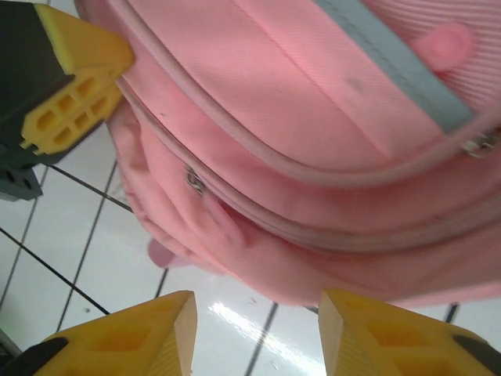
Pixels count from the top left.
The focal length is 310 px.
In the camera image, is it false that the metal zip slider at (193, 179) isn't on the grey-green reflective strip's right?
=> no
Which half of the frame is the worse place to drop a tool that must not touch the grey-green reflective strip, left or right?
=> right
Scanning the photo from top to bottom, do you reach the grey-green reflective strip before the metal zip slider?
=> yes
